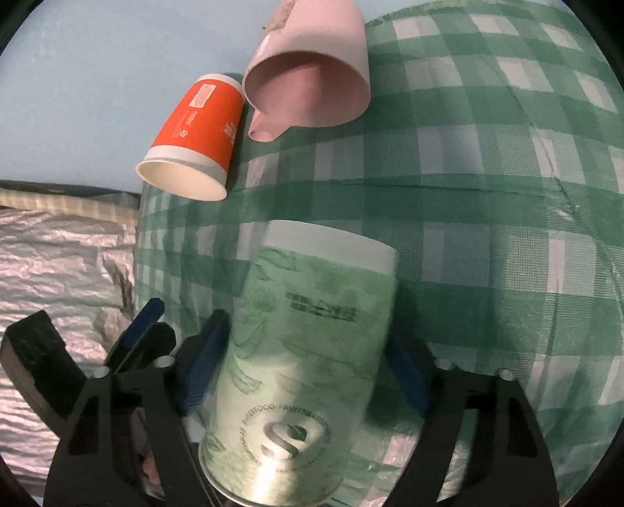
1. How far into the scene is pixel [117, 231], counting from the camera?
0.496 meters.
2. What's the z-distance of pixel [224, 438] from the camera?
0.073 meters.
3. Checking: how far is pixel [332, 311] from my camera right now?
0.084 meters.
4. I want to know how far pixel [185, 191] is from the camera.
0.223 meters.
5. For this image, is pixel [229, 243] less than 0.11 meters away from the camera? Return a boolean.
False
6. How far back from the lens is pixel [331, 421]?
0.075 meters.
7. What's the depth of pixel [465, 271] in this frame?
0.097 meters.
